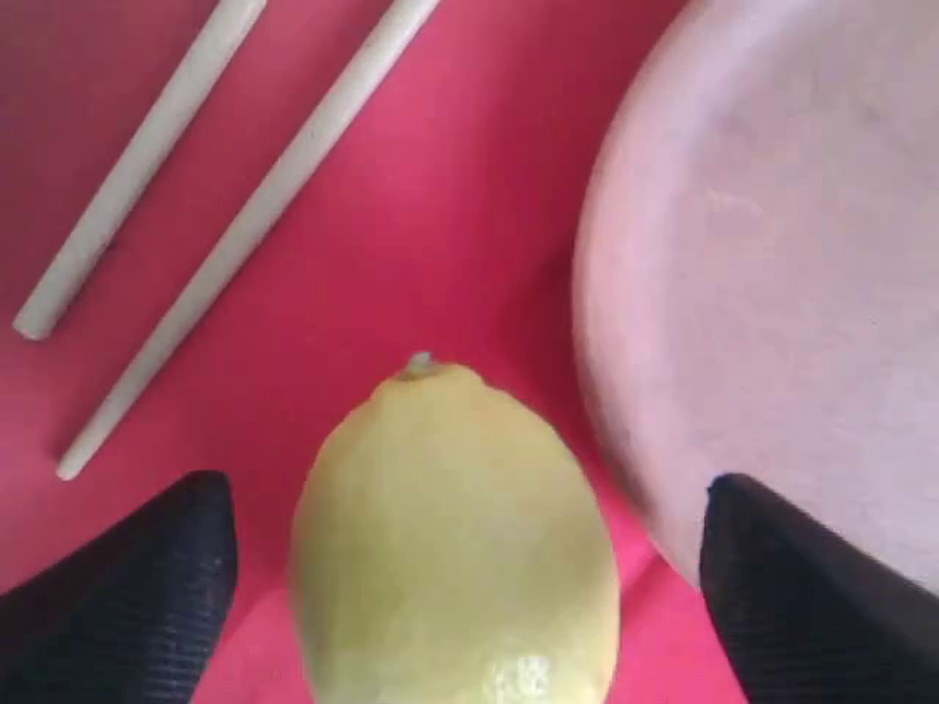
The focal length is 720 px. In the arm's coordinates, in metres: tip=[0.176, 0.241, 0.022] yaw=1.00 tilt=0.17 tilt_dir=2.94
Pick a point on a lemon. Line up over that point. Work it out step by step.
Lemon: at (455, 543)
Spot straight below the gripper: (475, 526)
Gap right in the image ≈ -0.003 m
Gap up in the image ≈ 0.004 m
Image right, in the arm's axes = (cos(yaw), sin(yaw)) = (cos(1.00), sin(1.00)) = (0.540, 0.841)
Image up, in the arm's axes = (-sin(yaw), cos(yaw)) = (-0.841, 0.540)
Move = gap right × image right + gap up × image up = -0.003 × (0.540, 0.841) + 0.004 × (-0.841, 0.540) = (-0.005, 0.000) m
Target = tip + move = (0.176, 0.241) + (-0.005, 0.000) = (0.171, 0.241) m
Distance to move = √((-0.005)² + 0.000²) = 0.005 m
Lined up before the move (within 0.02 m)? 0.005 < 0.02, so yes
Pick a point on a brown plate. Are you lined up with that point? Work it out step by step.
Brown plate: at (778, 264)
Spot straight below the gripper: (475, 526)
Gap right in the image ≈ 0.055 m
Gap up in the image ≈ 0.041 m
Image right, in the arm's axes = (cos(yaw), sin(yaw)) = (cos(1.00), sin(1.00)) = (0.540, 0.841)
Image up, in the arm's axes = (-sin(yaw), cos(yaw)) = (-0.841, 0.540)
Move = gap right × image right + gap up × image up = 0.055 × (0.540, 0.841) + 0.041 × (-0.841, 0.540) = (-0.005, 0.068) m
Target = tip + move = (0.176, 0.241) + (-0.005, 0.068) = (0.171, 0.309) m
Distance to move = √((-0.005)² + 0.068²) = 0.068 m
Lined up (within 0.02 m)? 0.068 ≥ 0.02, so no
